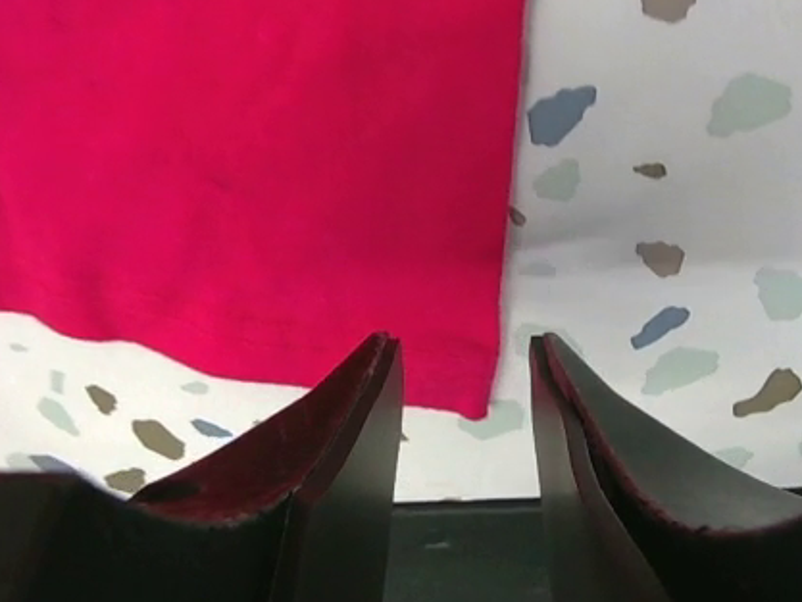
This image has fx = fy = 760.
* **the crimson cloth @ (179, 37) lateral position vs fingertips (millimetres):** left 54
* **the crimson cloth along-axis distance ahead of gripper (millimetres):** 42
